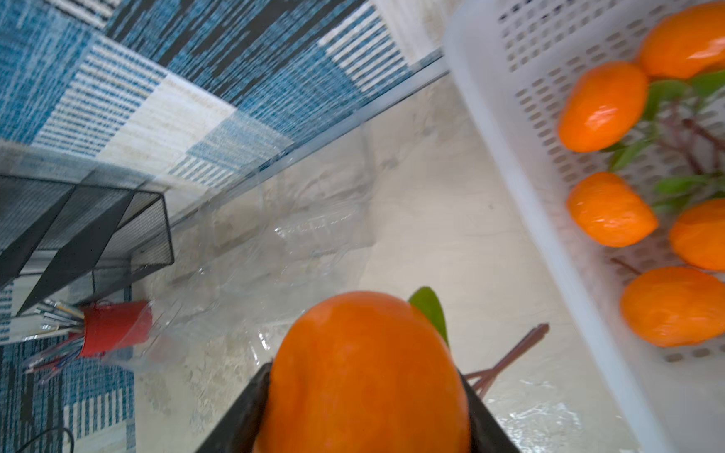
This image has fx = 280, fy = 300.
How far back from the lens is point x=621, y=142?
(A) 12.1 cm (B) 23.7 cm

(B)

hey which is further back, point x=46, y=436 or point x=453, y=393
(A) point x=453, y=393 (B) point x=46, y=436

(B)

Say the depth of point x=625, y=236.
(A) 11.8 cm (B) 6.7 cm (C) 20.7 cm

(C)

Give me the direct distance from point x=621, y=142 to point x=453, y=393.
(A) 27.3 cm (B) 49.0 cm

(A)

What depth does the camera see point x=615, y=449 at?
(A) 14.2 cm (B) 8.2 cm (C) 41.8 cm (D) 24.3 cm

(D)

